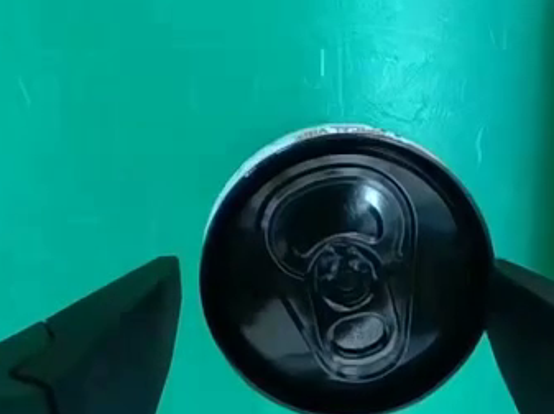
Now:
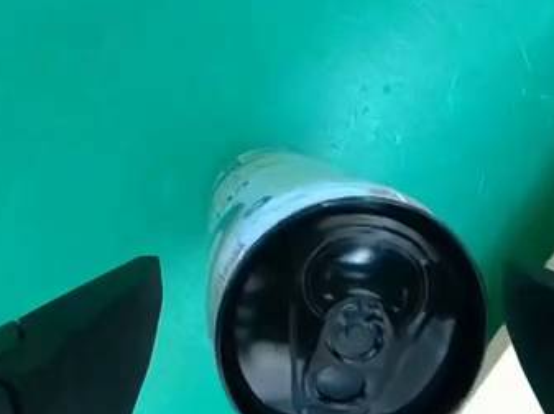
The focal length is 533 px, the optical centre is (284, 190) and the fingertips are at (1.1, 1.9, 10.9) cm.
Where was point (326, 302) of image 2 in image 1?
[302, 255]
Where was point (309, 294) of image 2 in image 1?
[279, 254]
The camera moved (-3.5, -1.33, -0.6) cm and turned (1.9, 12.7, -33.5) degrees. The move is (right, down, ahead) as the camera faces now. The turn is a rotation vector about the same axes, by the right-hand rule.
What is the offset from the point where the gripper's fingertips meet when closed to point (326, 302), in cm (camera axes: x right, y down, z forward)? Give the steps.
In image 1: (302, 255)
Lens distortion: small
Without the rotation = (302, 255) rotated by (-1.9, -12.7, 33.5) degrees = (144, 239)
Disparity in x = 144 - 326 = -182 px
Pixels from centre = 144 - 284 = -140 px
Depth = (focal length * move right - pixels from centre * move ahead) / disparity = (533 * (-3.5) - (-140) * (-0.6)) / (-182) = (-1865.5 - 84) / (-182) = -1949.5 / (-182) = 10.7 cm
Right of the camera = (x - centre x) * depth / focal length = (326 - 284) * 10.7 / 533 = 0.8 cm
Down from the camera = (y - centre y) * depth / focal length = (302 - 190) * 10.7 / 533 = 2.2 cm
From the fingertips = (right, down, depth) - fingertips = (0.8, 2.2, 10.7) - (1.1, 1.9, 10.9) = (-0.3, 0.3, -0.2) cm
Between the fingers? yes
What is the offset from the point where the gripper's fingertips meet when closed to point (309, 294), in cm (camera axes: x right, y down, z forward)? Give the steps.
In image 1: (279, 254)
Lens distortion: small
Without the rotation = (279, 254) rotated by (-1.9, -12.7, 33.5) degrees = (124, 225)
Disparity in x = 124 - 309 = -185 px
Pixels from centre = 124 - 284 = -160 px
Depth = (focal length * move right - pixels from centre * move ahead) / disparity = (533 * (-3.5) - (-160) * (-0.6)) / (-185) = (-1865.5 - 96) / (-185) = -1961.5 / (-185) = 10.6 cm
Right of the camera = (x - centre x) * depth / focal length = (309 - 284) * 10.6 / 533 = 0.5 cm
Down from the camera = (y - centre y) * depth / focal length = (294 - 190) * 10.6 / 533 = 2.1 cm
From the fingertips = (right, down, depth) - fingertips = (0.5, 2.1, 10.6) - (1.1, 1.9, 10.9) = (-0.6, 0.2, -0.3) cm
Between the fingers? yes
